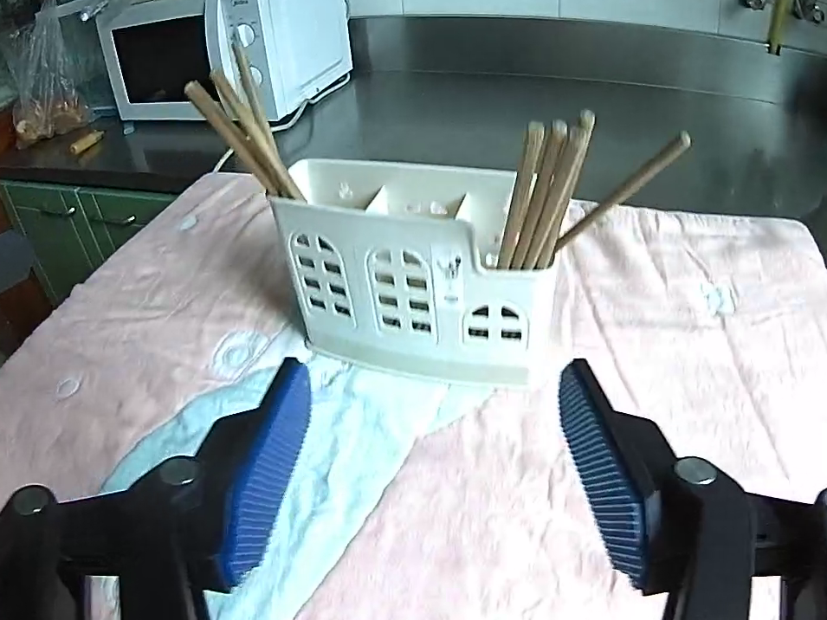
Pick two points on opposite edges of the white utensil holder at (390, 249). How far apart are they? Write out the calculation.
Physical span ≈ 15.4 cm
Edge pixels: (404, 373), (419, 165)
Span in pixels = √((419 - 404)² + (373 - 165)²) = 209 px
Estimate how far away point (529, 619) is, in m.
0.234
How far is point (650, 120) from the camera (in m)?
0.826
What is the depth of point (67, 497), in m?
0.295
